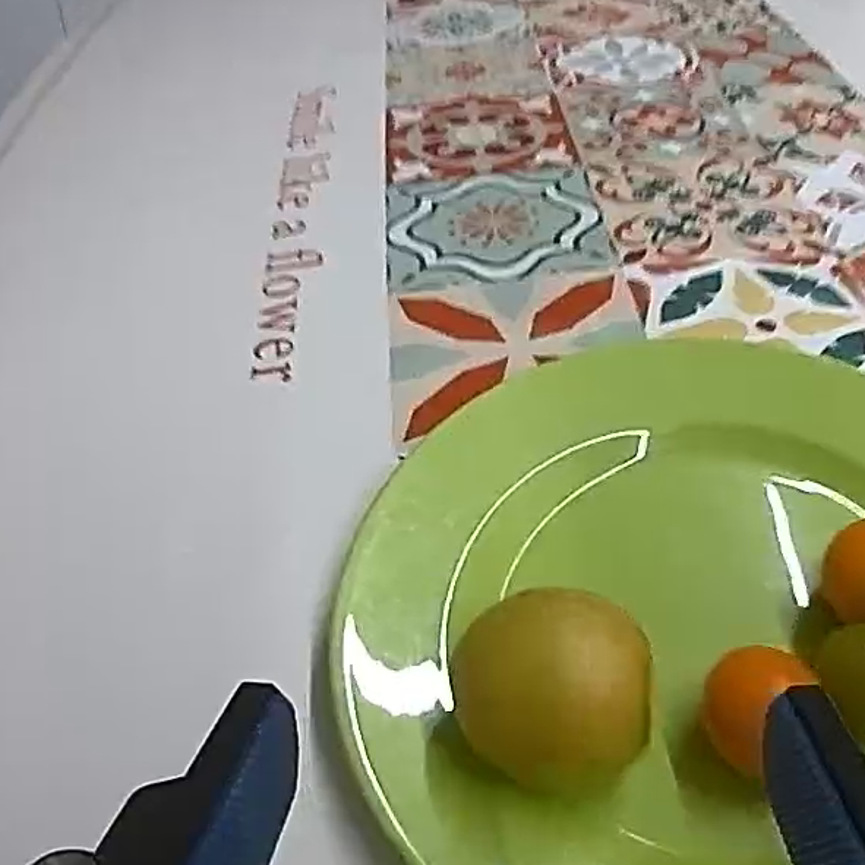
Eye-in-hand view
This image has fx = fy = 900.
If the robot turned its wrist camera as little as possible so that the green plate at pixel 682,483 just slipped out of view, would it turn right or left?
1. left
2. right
1
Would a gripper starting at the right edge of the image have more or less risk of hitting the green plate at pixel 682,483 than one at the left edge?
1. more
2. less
1
